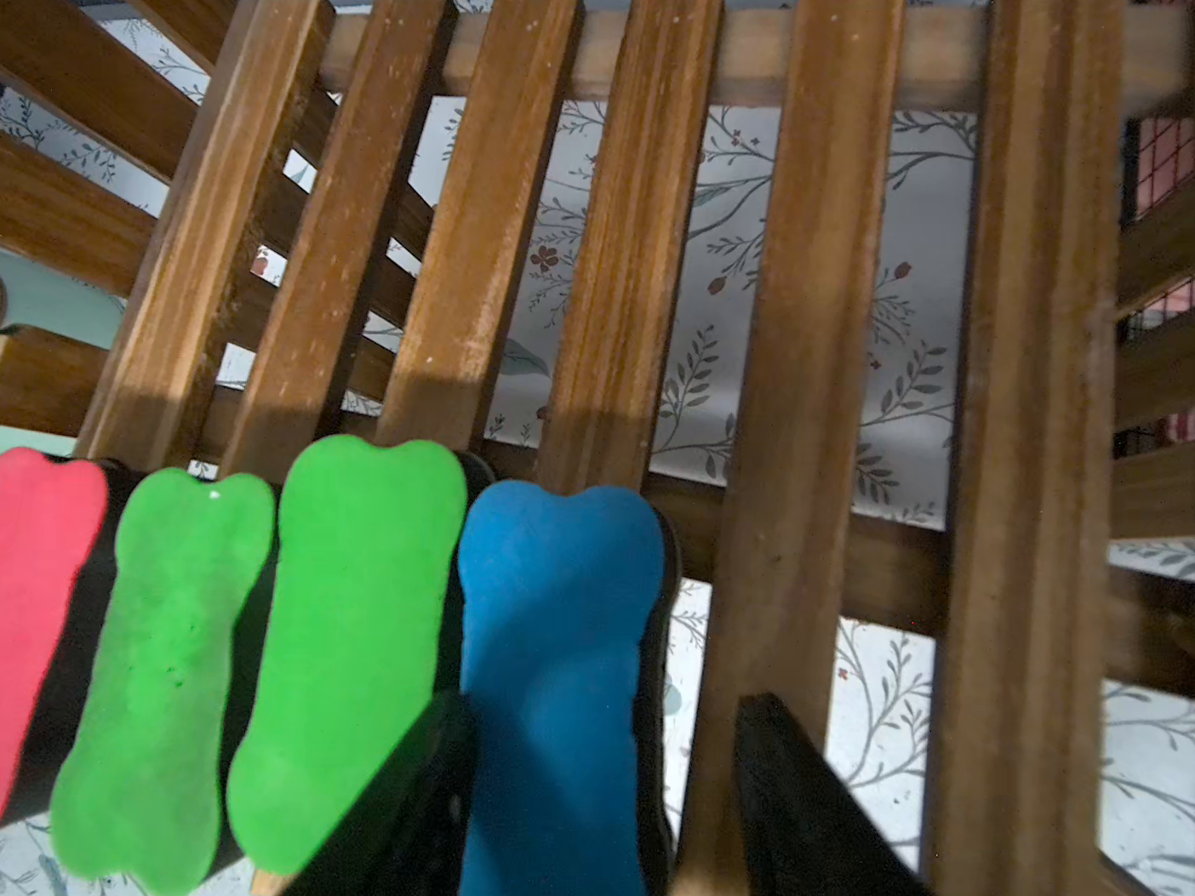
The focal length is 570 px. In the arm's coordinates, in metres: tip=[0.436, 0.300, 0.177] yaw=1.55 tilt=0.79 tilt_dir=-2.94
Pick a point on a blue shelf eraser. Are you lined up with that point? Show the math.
Blue shelf eraser: pixel (557, 603)
Going straight down, the gripper lands at: (614, 723)
Offset right in the picture ≈ -0.009 m
Offset up in the picture ≈ 0.018 m
Picture right, in the arm's axes = (cos(yaw), sin(yaw)) = (cos(1.55), sin(1.55)) = (0.021, 1.000)
Picture up, in the arm's axes = (-sin(yaw), cos(yaw)) = (-1.000, 0.021)
Move = offset right * picture right + offset up * picture up = -0.009 * (0.021, 1.000) + 0.018 * (-1.000, 0.021) = (-0.018, -0.009) m
New position = tip + move = (0.436, 0.300) + (-0.018, -0.009) = (0.418, 0.291) m
Length of the move = sqrt((-0.018)^2 + (-0.009)^2) = 0.02012 m
Lined up (within 0.02 m)? 0.02012 >= 0.02, so no
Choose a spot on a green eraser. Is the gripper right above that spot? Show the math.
Green eraser: pixel (163, 676)
Going straight down, the gripper lands at: (614, 723)
Offset right in the picture ≈ -0.087 m
Offset up in the picture ≈ 0.004 m
Picture right, in the arm's axes = (cos(yaw), sin(yaw)) = (cos(1.55), sin(1.55)) = (0.021, 1.000)
Picture up, in the arm's axes = (-sin(yaw), cos(yaw)) = (-1.000, 0.021)
Move = offset right * picture right + offset up * picture up = -0.087 * (0.021, 1.000) + 0.004 * (-1.000, 0.021) = (-0.006, -0.087) m
New position = tip + move = (0.436, 0.300) + (-0.006, -0.087) = (0.430, 0.213) m
Length of the move = sqrt((-0.006)^2 + (-0.087)^2) = 0.087 m
Lined up (within 0.02 m)? 0.087 >= 0.02, so no
